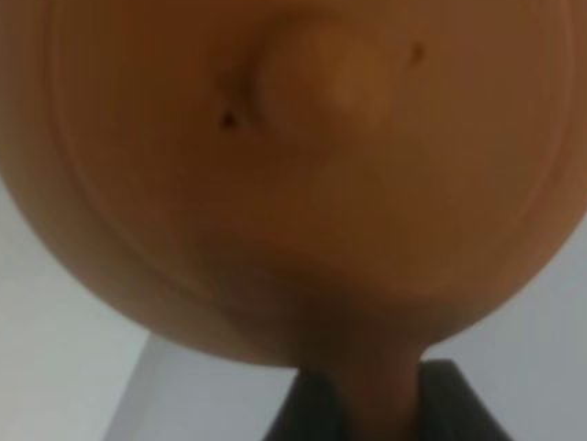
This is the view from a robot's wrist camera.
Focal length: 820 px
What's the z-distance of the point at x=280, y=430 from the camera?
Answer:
Roughly 98 millimetres
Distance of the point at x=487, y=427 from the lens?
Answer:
Roughly 95 millimetres
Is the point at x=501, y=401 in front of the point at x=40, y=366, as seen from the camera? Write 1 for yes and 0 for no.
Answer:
0
